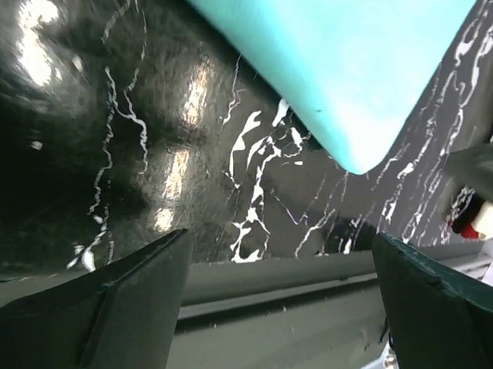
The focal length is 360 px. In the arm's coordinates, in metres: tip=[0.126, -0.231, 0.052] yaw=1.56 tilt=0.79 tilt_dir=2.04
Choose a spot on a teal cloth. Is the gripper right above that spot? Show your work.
Teal cloth: pixel (350, 45)
Going straight down, the gripper lands at: (217, 199)
Error right in the image ≈ 0.049 m
Error up in the image ≈ 0.072 m
Image right, in the arm's axes = (cos(yaw), sin(yaw)) = (cos(1.56), sin(1.56)) = (0.011, 1.000)
Image up, in the arm's axes = (-sin(yaw), cos(yaw)) = (-1.000, 0.011)
Move = error right × image right + error up × image up = 0.049 × (0.011, 1.000) + 0.072 × (-1.000, 0.011) = (-0.071, 0.050) m
Goal = tip + move = (0.126, -0.231) + (-0.071, 0.050) = (0.055, -0.181) m
Distance to move = √((-0.071)² + 0.050²) = 0.087 m
Lined up (within 0.02 m)? 0.087 ≥ 0.02, so no
